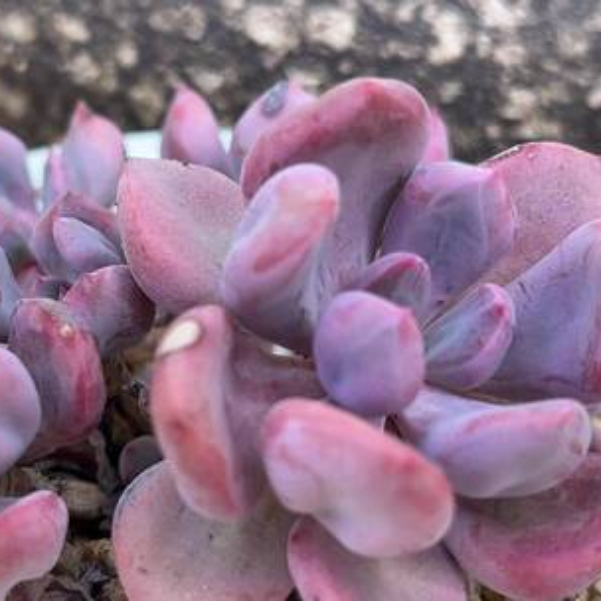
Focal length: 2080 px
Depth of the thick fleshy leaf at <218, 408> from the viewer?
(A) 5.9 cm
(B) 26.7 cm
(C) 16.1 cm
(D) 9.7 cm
C
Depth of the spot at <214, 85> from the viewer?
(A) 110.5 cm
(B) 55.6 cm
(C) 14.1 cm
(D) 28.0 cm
D
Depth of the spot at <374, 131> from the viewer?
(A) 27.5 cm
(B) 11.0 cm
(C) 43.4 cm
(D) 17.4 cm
D
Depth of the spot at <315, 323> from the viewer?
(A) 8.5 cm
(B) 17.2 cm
B
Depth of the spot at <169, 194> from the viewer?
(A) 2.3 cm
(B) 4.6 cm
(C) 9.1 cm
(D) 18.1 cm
D
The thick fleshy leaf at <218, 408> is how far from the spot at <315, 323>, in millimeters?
15 mm
